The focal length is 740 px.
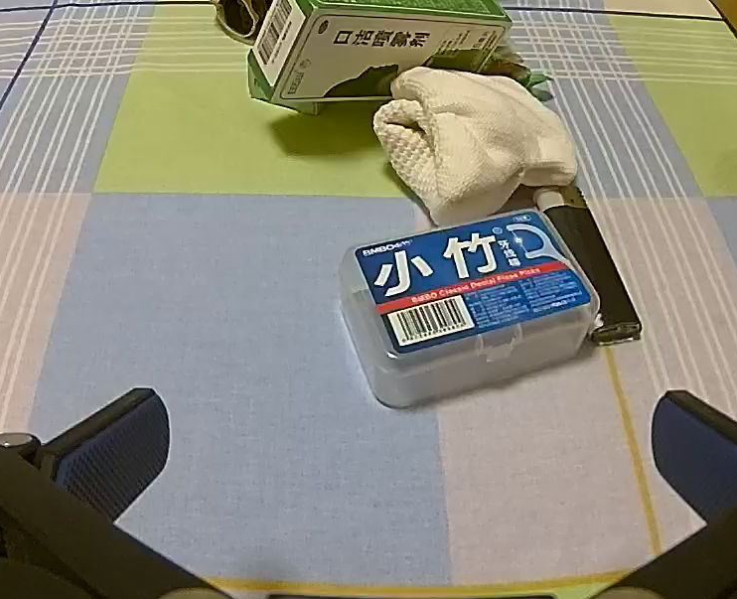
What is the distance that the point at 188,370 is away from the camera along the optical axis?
27.3 cm

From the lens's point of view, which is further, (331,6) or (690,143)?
(690,143)

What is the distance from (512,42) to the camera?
41.7cm

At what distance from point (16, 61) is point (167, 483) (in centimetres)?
28.7

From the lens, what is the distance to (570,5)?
0.444m

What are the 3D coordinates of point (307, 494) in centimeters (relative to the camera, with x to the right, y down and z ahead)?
(-2.1, 6.6, 24.5)

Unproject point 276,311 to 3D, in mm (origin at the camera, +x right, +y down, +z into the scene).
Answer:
(-36, 5, 291)

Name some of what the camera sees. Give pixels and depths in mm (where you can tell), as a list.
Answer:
- blue label (470, 310): 254 mm
- white folded cloth (480, 147): 291 mm
- black lighter (599, 271)
- green-and-white carton (376, 38): 311 mm

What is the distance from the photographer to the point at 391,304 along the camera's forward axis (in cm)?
25.4

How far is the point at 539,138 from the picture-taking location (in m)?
0.316

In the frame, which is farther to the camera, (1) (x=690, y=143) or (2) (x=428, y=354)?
(1) (x=690, y=143)

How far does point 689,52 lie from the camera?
422 millimetres

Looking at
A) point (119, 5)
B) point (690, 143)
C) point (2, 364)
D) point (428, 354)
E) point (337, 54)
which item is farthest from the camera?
point (119, 5)

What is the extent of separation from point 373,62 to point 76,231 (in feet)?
0.506

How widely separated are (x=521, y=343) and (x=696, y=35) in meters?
0.304

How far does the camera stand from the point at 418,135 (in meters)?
0.308

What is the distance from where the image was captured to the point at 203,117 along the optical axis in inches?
14.25

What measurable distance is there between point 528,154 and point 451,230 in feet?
0.198
